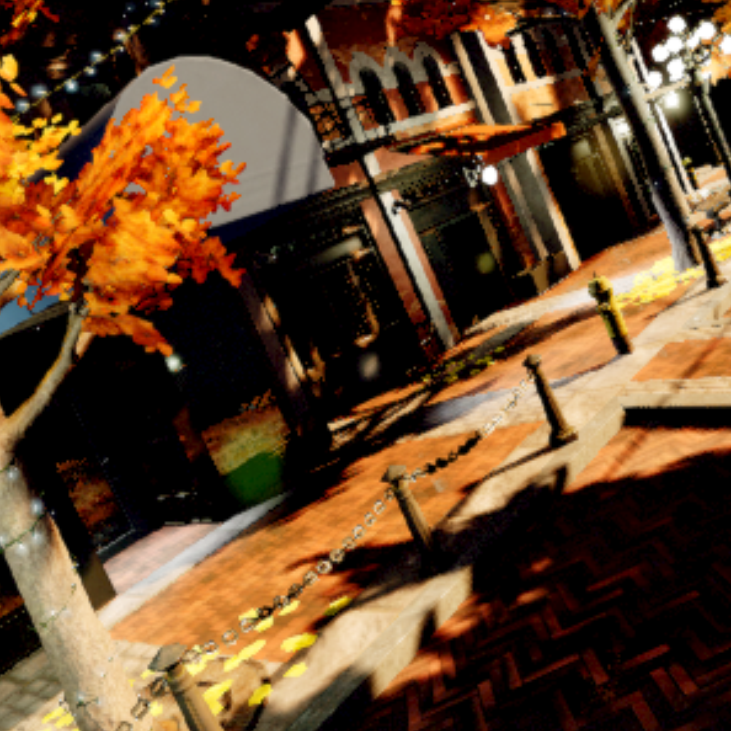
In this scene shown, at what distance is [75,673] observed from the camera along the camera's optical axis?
514 centimetres

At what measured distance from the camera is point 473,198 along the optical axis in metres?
16.3

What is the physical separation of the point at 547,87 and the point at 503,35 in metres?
6.31

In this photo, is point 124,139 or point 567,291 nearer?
point 124,139

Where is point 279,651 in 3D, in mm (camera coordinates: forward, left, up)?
(5939, 581, -2026)

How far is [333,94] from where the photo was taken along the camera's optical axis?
13.7 m

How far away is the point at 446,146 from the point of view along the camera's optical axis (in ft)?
47.5

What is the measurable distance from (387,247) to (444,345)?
6.83 ft

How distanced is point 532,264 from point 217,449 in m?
8.97

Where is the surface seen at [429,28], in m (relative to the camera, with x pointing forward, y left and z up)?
(12.25, -1.07, 5.47)

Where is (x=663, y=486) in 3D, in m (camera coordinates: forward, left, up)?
(5.86, -2.28, -0.89)

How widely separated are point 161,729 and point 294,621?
1226 mm

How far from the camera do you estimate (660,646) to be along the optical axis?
4184 millimetres

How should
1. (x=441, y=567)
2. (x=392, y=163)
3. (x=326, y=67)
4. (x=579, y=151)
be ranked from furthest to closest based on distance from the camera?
(x=579, y=151), (x=392, y=163), (x=326, y=67), (x=441, y=567)

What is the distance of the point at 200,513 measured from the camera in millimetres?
10237

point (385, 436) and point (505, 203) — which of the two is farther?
point (505, 203)

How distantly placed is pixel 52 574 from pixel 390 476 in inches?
87.9

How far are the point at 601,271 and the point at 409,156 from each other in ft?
14.6

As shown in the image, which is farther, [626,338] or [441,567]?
[626,338]

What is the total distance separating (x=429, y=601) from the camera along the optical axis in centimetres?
551

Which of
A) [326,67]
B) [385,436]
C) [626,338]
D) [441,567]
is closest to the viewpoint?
[441,567]

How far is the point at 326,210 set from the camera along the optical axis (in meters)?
13.2

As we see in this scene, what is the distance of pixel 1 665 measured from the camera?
8.18 metres
